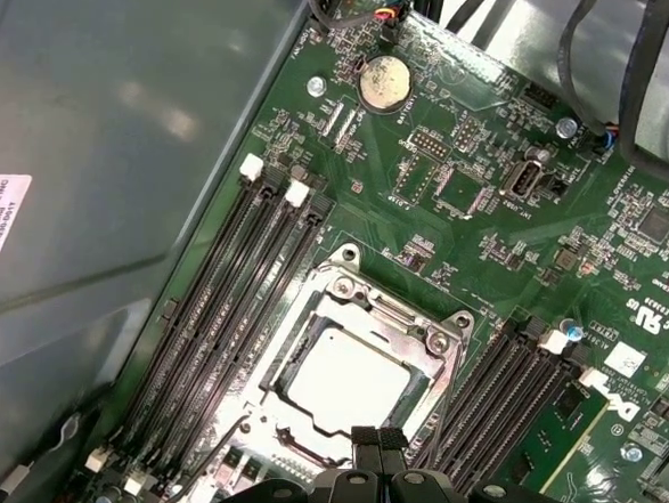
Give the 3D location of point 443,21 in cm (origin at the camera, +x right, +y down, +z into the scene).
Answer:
(4.6, -9.6, 18.7)

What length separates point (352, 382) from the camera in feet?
0.628

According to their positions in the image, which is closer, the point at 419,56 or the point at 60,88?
the point at 60,88

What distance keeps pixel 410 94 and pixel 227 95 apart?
72 millimetres

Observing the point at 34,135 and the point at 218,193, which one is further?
the point at 218,193

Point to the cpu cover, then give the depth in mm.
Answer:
(404, 316), 186 mm

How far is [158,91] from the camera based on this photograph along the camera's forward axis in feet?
0.392

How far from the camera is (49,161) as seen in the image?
0.313ft

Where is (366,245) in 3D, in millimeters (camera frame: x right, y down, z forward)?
(13, -2, 190)

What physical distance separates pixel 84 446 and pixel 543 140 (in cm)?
24.9

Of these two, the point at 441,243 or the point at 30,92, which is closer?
the point at 30,92

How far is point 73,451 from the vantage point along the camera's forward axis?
8.45 inches

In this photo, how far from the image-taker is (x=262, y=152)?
189 millimetres

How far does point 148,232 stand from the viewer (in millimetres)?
162

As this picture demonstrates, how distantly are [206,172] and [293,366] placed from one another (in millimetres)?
90

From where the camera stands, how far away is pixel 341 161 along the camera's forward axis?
7.35 inches

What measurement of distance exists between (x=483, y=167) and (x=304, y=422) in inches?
5.16

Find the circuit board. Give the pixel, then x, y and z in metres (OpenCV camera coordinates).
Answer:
(470, 132), at (0.054, -0.048, 0.180)

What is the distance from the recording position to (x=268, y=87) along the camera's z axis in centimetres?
18.4
